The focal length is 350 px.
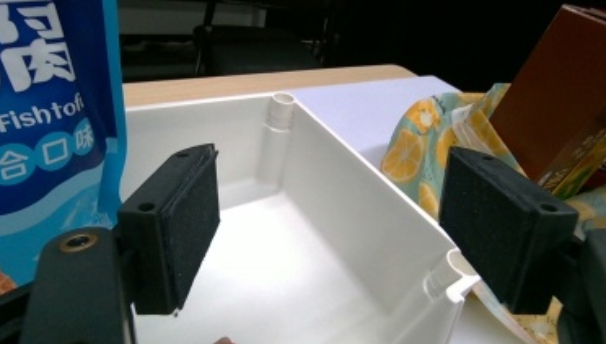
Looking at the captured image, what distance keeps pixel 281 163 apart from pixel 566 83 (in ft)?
0.660

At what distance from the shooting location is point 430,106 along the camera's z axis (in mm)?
298

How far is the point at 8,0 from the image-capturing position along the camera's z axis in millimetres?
128

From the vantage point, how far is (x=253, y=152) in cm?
29.4

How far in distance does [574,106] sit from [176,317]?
0.847 ft

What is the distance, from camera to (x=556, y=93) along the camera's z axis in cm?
20.4

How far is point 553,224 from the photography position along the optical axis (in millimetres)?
69

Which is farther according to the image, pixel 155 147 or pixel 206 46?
pixel 206 46

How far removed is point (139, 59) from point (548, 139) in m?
2.052

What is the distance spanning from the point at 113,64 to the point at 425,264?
19.0 centimetres

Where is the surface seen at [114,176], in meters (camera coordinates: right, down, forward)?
(-0.103, 0.003, 0.194)

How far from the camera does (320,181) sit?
0.265 m

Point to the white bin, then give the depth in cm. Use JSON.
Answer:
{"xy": [370, 211], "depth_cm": 22.7}

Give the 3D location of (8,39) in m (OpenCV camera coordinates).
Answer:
(-0.108, -0.048, 0.130)

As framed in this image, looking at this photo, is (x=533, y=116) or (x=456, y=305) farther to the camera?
(x=533, y=116)

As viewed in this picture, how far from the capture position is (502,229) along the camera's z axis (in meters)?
0.078

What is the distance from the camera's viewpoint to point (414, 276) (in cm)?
20.5
